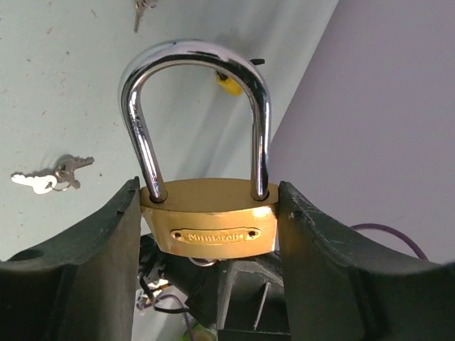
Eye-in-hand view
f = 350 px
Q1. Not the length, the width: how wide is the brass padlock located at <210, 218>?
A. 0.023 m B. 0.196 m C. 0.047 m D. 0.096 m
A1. C

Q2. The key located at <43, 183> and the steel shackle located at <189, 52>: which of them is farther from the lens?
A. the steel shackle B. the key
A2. B

